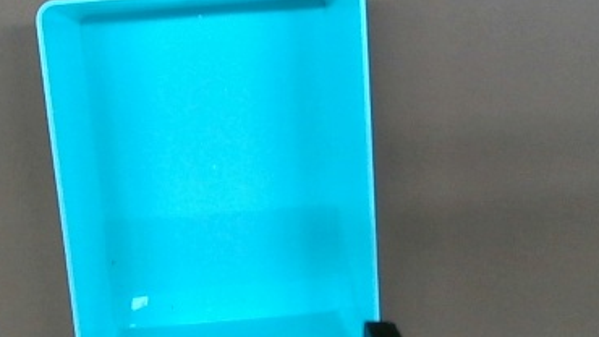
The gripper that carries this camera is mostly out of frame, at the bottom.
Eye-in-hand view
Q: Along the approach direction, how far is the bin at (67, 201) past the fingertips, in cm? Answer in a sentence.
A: In the gripper's forward direction, the gap from the tips to the bin at (67, 201) measures 31.1cm.
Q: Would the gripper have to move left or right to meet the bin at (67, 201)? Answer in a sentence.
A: The lateral correction needed for the bin at (67, 201) is to the left.
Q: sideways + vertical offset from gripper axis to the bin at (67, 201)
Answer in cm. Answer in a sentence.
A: Aligning the claw with the bin at (67, 201) in the gripper frame takes 10.7cm to the left and 4.9cm down.
